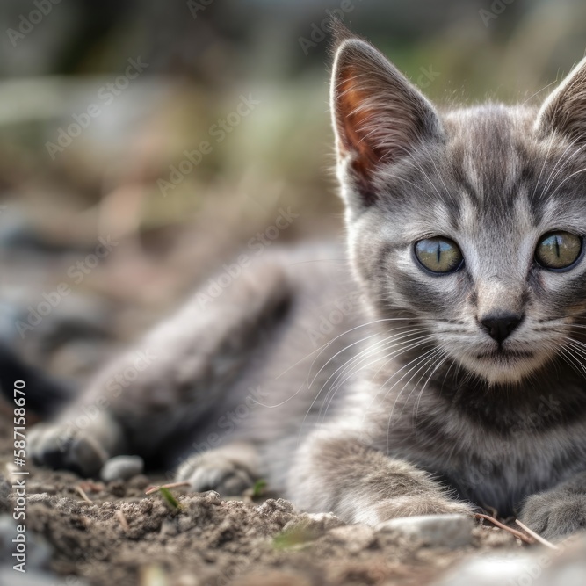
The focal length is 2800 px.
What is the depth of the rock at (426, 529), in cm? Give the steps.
Endpoints: (377, 528), (473, 528)
True span ≈ 2.2 cm
Apparent span = 473 - 377 = 96 px
Distance = focal length × true span / apparent span = 2800 × 2.2 / 96 = 64.2 cm
